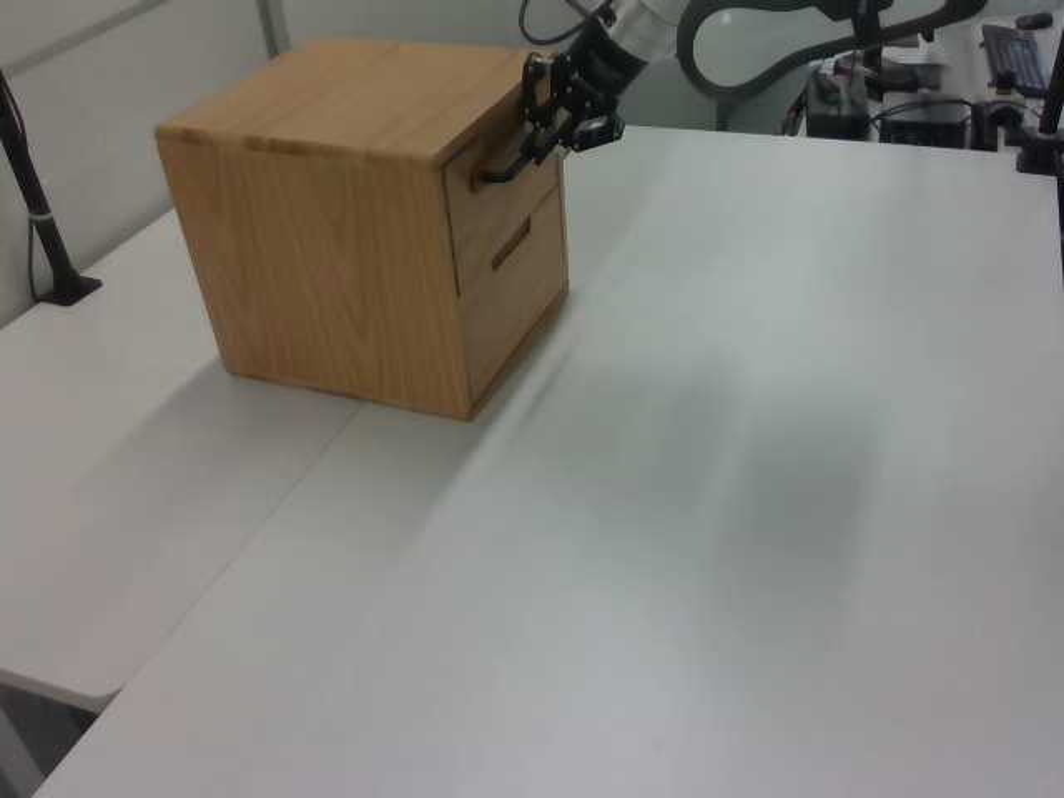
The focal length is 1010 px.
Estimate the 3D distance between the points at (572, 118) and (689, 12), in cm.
22.5
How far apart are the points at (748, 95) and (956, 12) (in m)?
0.178
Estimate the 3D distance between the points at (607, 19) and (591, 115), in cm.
12.0
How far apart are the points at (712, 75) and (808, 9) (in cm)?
9.5
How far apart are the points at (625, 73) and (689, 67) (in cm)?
13.8
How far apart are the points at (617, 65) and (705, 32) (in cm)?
16.0
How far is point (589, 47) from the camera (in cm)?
102.5
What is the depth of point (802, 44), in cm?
86.4
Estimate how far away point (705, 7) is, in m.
0.879
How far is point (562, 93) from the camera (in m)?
1.075
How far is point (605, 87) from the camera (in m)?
1.042
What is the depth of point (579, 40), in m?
1.037
